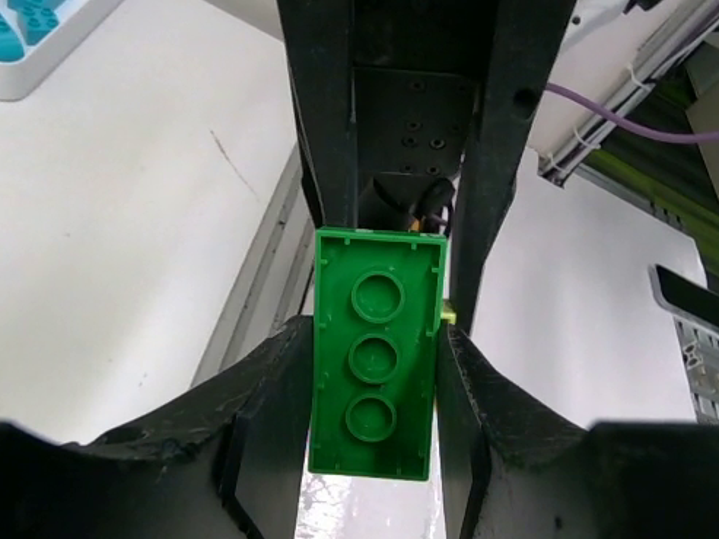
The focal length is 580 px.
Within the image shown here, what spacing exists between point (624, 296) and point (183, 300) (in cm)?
57.1

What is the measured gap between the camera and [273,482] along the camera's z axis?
0.326 ft

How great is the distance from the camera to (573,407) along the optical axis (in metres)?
0.602

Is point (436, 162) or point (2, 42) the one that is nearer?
point (436, 162)

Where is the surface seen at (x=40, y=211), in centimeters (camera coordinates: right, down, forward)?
(-25.8, -4.7, 47.8)

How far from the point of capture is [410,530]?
45.4 centimetres

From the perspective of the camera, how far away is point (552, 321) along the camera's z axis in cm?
66.3

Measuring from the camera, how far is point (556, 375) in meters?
0.617

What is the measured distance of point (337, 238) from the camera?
0.459ft

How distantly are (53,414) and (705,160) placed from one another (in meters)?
3.869

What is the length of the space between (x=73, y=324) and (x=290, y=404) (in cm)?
38.0

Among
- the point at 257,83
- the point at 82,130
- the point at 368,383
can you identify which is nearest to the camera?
the point at 368,383

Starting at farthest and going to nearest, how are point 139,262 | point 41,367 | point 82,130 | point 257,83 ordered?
point 257,83
point 82,130
point 139,262
point 41,367

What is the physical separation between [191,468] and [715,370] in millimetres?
821

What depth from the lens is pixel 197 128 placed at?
601 mm

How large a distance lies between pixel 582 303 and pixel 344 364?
62.9 centimetres

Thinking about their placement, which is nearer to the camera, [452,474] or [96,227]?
[452,474]

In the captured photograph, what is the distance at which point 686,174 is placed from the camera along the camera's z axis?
317.2cm

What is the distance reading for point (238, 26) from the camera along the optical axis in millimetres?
725

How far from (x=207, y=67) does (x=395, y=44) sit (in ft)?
1.779

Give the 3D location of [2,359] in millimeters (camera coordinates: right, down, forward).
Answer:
(-244, 62, 406)

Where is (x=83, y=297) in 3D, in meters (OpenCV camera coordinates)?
(-0.211, 0.022, 0.452)

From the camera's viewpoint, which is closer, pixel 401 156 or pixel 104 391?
pixel 401 156
